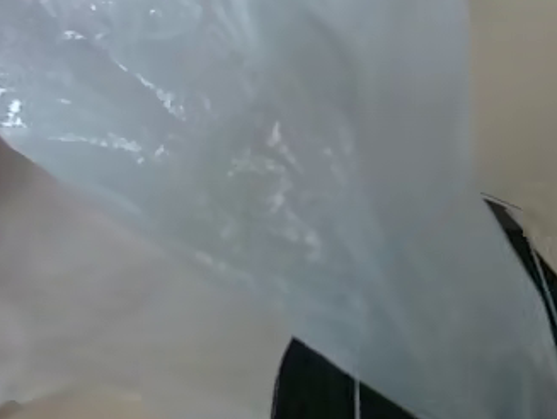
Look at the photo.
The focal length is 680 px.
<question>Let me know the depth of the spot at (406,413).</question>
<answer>The spot at (406,413) appears at a camera distance of 6.2 centimetres.</answer>
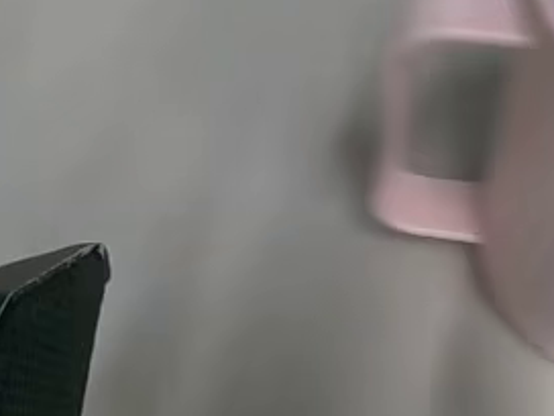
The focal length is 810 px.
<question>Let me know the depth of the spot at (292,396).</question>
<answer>The spot at (292,396) appears at a camera distance of 17.9 centimetres.</answer>
